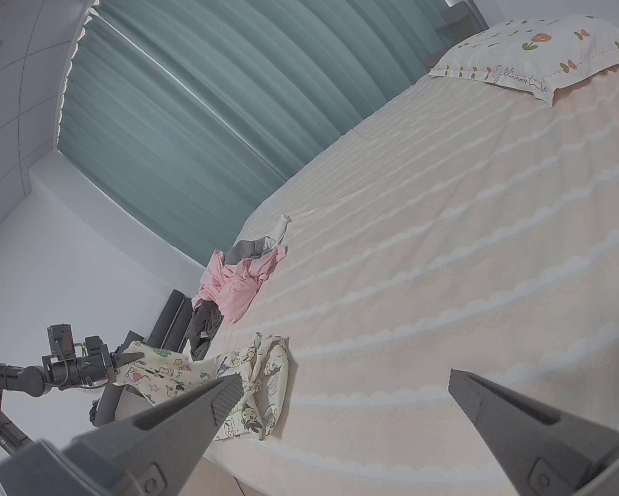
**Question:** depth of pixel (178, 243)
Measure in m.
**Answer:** 2.475 meters, roughly.

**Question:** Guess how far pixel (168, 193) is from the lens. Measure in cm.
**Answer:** Around 201.7 centimeters.

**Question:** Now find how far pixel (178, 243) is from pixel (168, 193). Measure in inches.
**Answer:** It comes to 26.6 inches.

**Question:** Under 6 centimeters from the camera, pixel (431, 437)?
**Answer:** No.

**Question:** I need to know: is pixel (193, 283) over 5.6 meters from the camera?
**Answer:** No.

